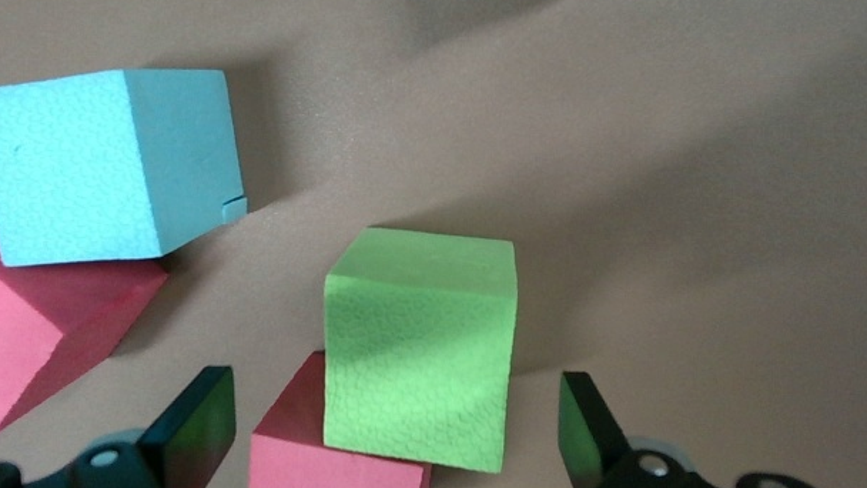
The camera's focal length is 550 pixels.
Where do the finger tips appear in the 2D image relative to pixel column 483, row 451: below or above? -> In the 2D image, the finger tips are above pixel column 483, row 451.
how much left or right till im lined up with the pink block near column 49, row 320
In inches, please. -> 4.8 in left to line up with the pink block near column 49, row 320.
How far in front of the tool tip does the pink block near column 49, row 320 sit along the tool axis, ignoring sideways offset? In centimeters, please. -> Something like 2.6 cm.
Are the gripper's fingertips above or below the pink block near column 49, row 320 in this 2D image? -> The gripper's fingertips appear below the pink block near column 49, row 320 in the 2D image.
